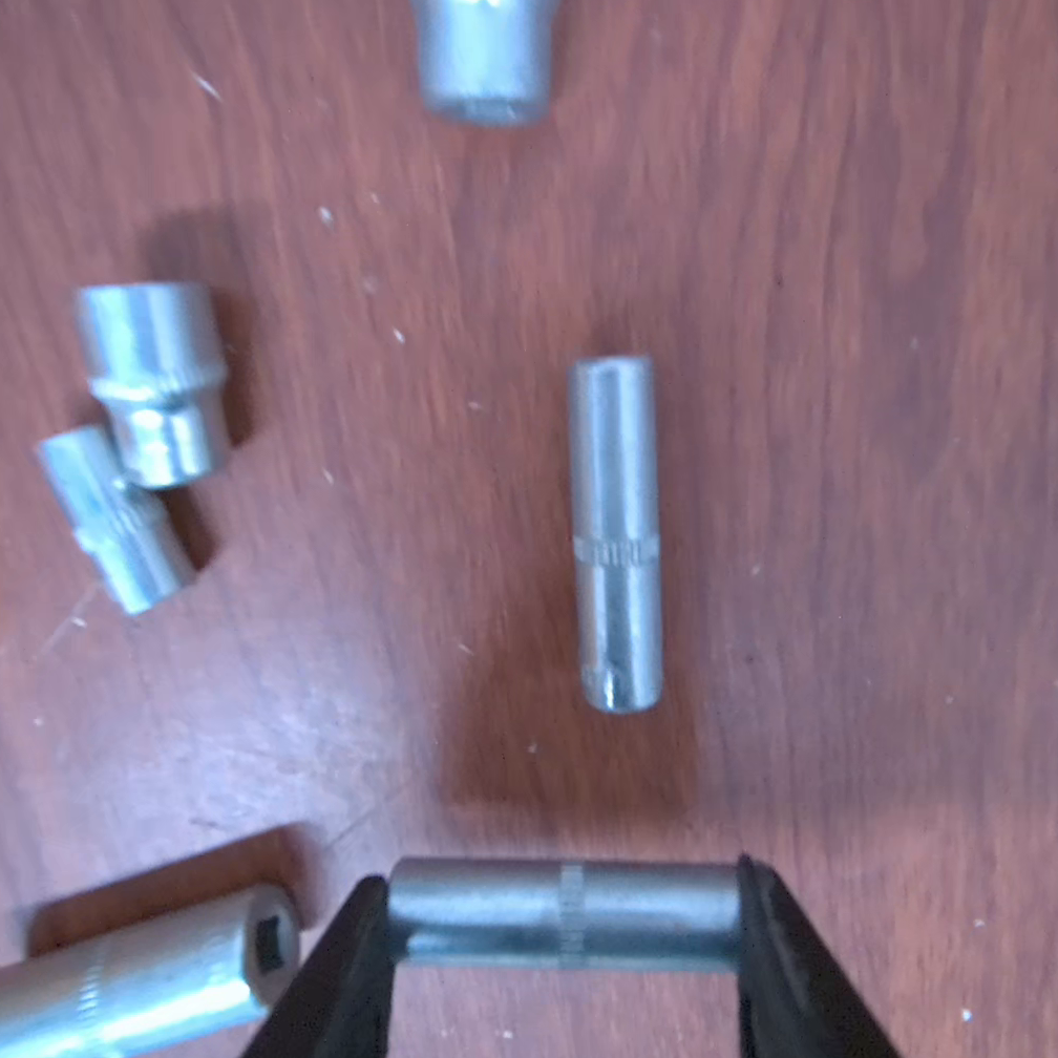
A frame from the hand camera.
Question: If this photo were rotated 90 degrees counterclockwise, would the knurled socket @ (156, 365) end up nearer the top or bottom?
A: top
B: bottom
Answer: B

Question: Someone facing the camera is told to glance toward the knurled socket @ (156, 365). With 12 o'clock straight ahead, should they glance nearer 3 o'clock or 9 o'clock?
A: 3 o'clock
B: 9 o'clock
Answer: A

